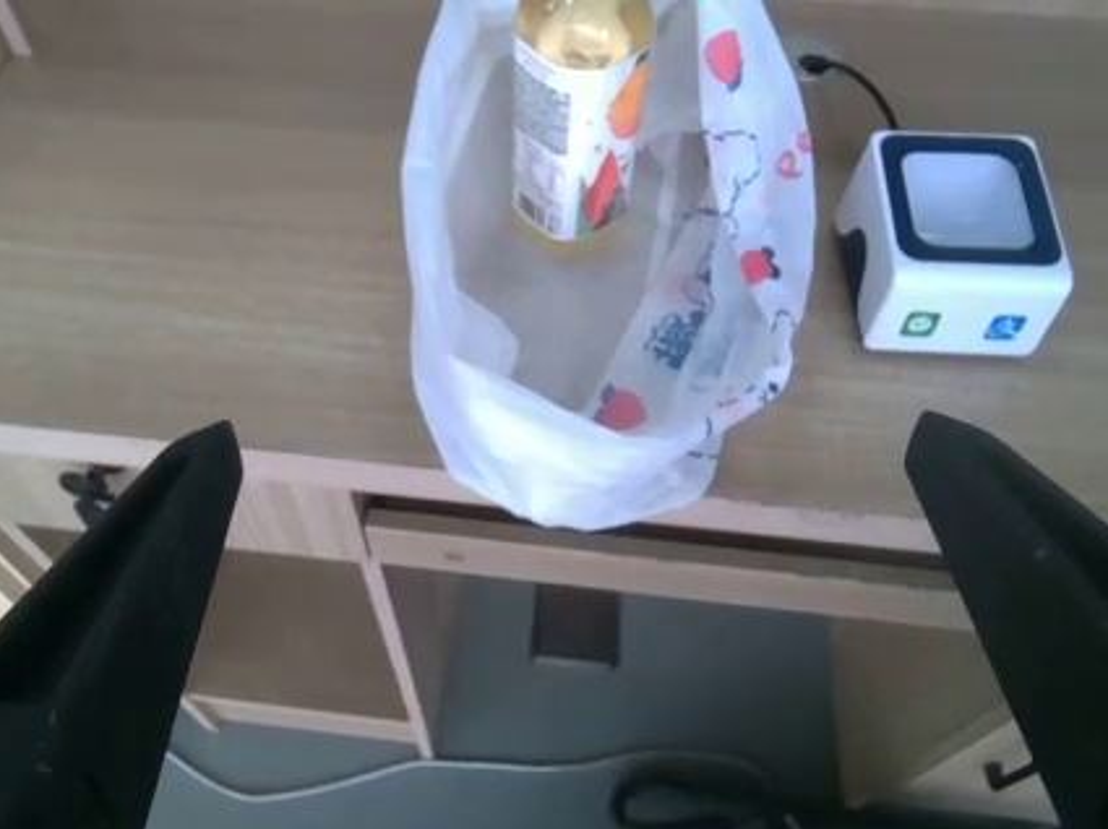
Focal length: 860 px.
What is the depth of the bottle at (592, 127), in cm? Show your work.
Actual size ≈ 6.5 cm
Endpoints: (514, 127), (640, 127)
Size in pixels = 640 - 514 = 126 px
Depth = focal length · actual size / size in pixels = 860 · 6.5 / 126 = 44.4 cm
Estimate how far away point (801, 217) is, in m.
0.446
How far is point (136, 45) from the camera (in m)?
0.623
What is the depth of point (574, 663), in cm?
108.5
